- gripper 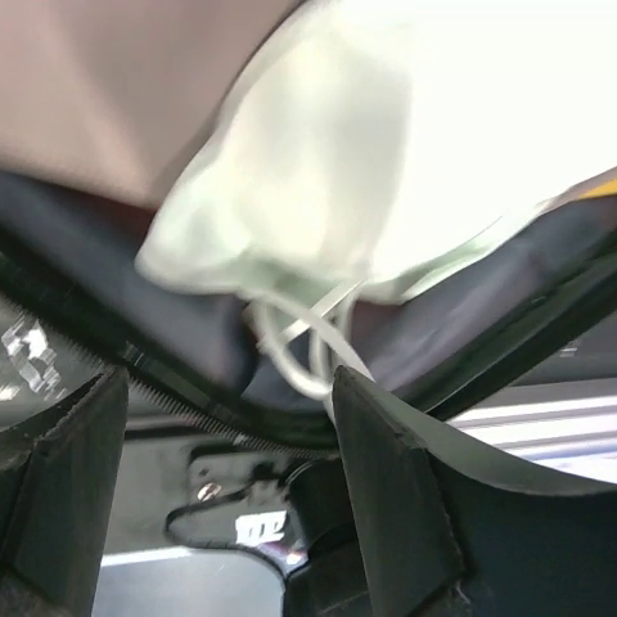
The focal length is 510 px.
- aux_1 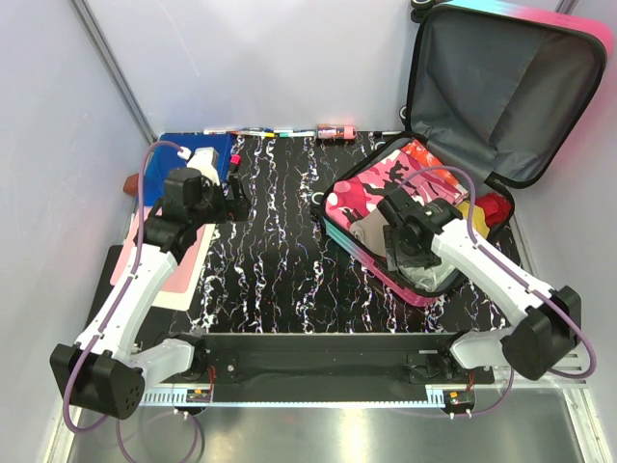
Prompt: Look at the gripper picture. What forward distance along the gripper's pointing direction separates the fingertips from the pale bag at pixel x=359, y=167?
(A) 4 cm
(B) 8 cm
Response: A

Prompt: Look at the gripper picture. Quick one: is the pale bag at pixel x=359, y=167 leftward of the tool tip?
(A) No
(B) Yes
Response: A

